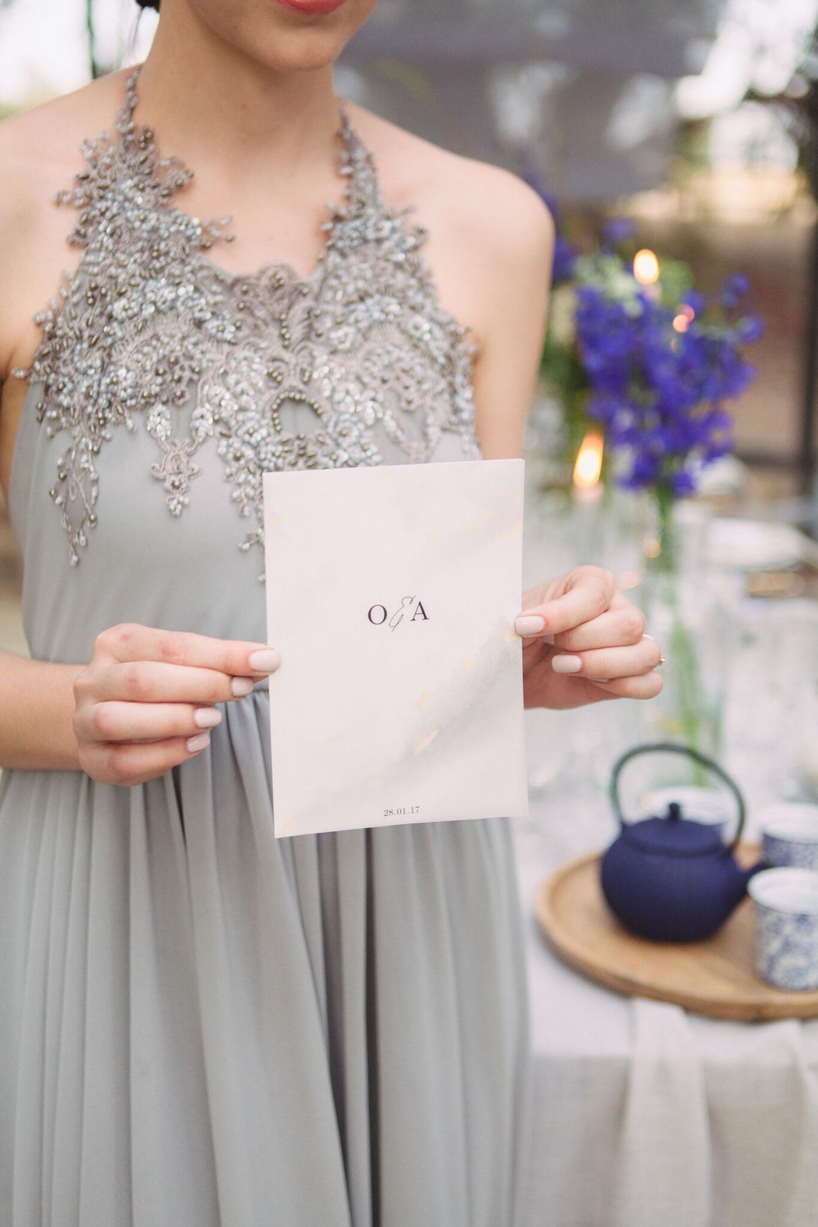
I want to know how far the white invitation card is from the camera. Give it in cm. Answer in JSON. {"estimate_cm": 88.4}
Which object, the glass vase @ 686,636 or the blue teapot, has more distance to the camera? Answer in JSON. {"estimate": "glass vase"}
For this image, determine the depth of pixel 464,786. Give it in cm. Answer in JSON. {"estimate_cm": 90.6}
Based on this photo, what's the distance between the glass vase @ 686,636 and the white plate @ 753,545 in cm? Answer in JSON. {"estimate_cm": 83.8}
The white plate @ 753,545 — depth in cm? Answer in JSON. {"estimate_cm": 233.4}
What is the depth value of pixel 148,859 in cm? Answer in JSON. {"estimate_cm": 98.1}
If I drew a straight line from pixel 148,859 to the white invitation card @ 395,643, how long would it be in cm? Answer in JSON. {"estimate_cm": 22.1}
I'd like the distance from the camera to pixel 255,738. Give it in cm. Answer in JSON. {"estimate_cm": 98.8}
